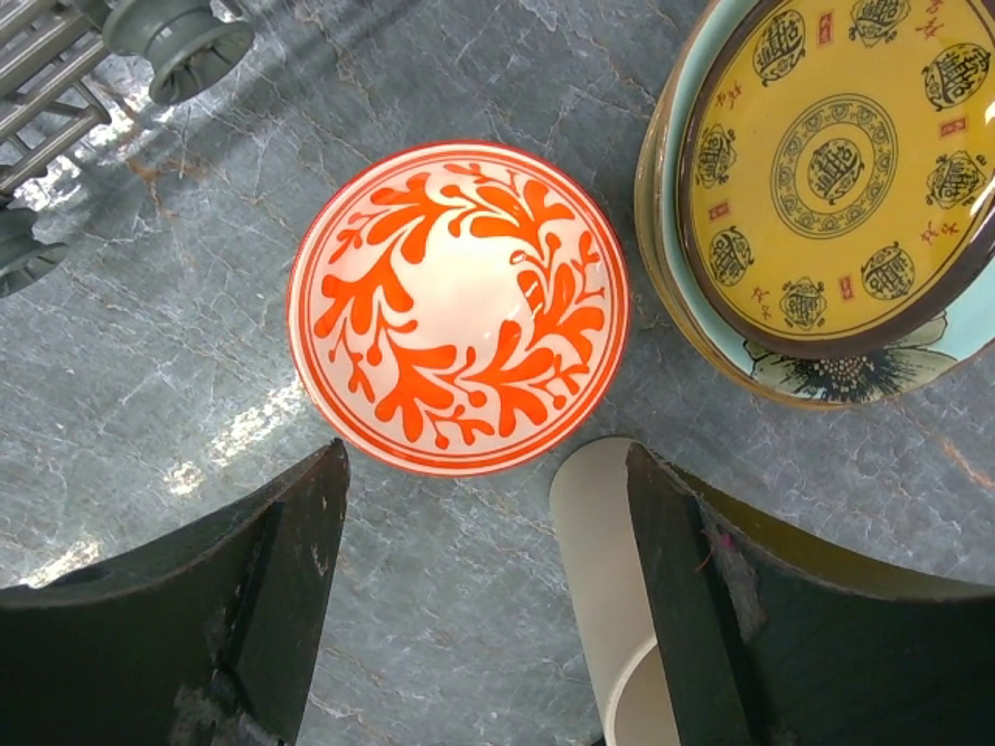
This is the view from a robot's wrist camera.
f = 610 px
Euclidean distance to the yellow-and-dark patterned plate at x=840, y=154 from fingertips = 19.7 cm
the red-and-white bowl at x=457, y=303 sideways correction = left 1.2 cm
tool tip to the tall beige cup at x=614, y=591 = 8.2 cm
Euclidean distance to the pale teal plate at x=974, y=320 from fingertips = 24.9 cm
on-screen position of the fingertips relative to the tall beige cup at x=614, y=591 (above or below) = above
